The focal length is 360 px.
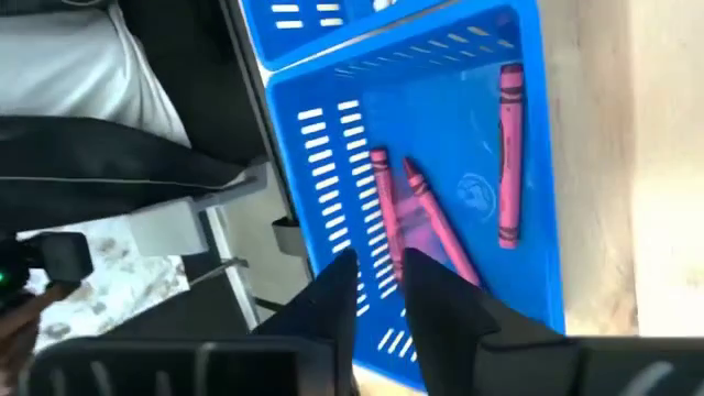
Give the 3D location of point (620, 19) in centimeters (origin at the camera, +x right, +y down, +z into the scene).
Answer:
(9.0, -6.0, 11.7)

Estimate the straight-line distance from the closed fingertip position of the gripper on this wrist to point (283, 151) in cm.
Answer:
7.7

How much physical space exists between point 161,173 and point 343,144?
0.514m

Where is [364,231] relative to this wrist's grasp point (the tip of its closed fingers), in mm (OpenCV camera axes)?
(-2, -1, 83)

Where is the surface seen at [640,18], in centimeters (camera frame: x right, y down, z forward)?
(9.4, -5.9, 11.4)

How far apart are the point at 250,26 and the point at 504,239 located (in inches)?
5.61

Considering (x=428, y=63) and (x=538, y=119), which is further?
(x=428, y=63)

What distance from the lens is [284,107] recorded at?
15.7 cm

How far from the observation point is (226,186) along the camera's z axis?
70.6 cm

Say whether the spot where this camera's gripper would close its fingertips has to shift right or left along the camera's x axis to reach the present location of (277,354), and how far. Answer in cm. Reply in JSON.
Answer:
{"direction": "left", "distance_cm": 1.7}

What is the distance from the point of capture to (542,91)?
8.8 centimetres

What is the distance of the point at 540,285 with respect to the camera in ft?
0.526

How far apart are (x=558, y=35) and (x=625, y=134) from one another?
0.141ft

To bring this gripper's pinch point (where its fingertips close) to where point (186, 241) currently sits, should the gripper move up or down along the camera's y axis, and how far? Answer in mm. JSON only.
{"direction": "down", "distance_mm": 50}

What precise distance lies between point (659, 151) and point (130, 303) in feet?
5.805

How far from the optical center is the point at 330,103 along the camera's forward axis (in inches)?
6.84

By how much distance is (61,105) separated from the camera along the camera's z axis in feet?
1.538

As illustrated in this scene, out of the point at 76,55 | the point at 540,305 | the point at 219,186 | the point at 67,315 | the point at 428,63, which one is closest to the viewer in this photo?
the point at 428,63

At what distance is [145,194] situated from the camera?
0.582 meters

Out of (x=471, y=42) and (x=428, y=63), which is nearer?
(x=471, y=42)

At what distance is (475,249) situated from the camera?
177 millimetres

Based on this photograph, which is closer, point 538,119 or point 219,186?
point 538,119

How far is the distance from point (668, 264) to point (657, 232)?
0.013 meters

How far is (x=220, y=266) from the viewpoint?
177.3 centimetres

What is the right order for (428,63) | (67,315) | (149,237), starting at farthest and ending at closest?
1. (67,315)
2. (149,237)
3. (428,63)

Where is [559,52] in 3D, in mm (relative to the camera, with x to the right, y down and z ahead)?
(78, -54, 130)

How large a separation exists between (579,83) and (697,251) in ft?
0.235
